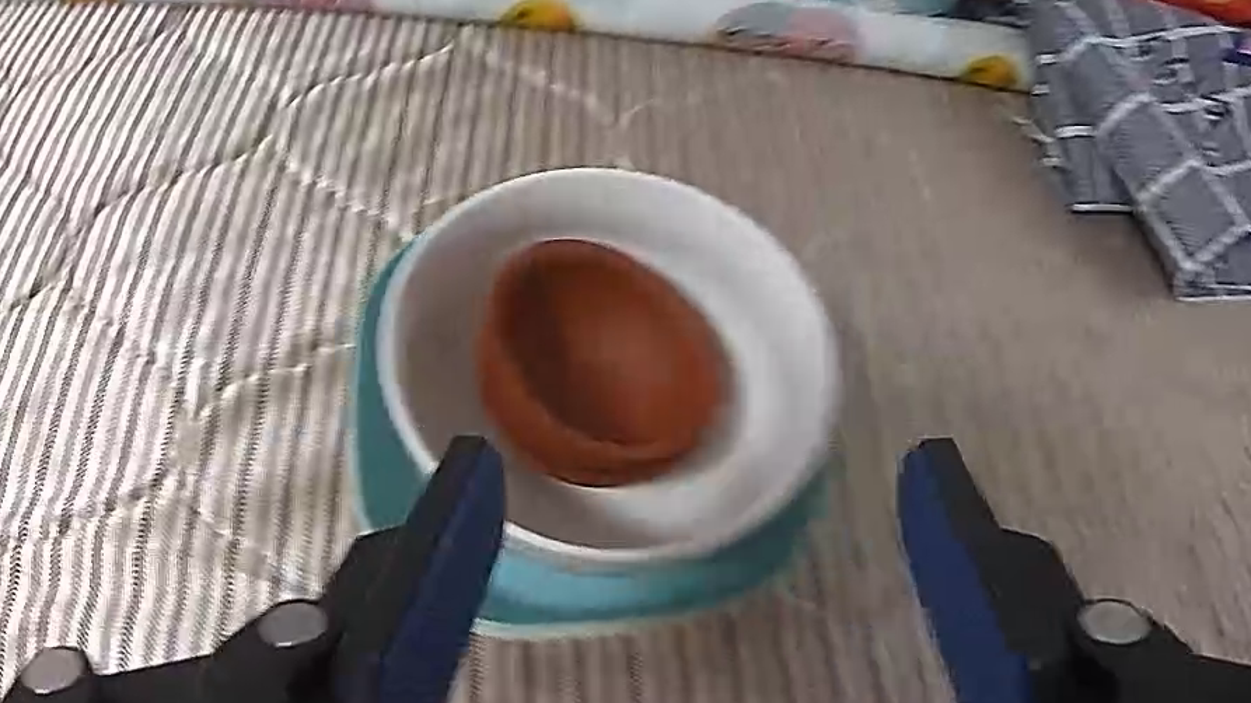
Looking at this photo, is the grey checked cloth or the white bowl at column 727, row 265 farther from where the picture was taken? the grey checked cloth
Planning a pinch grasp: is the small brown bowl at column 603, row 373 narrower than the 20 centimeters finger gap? yes
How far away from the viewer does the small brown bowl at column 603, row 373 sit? 25.1 centimeters
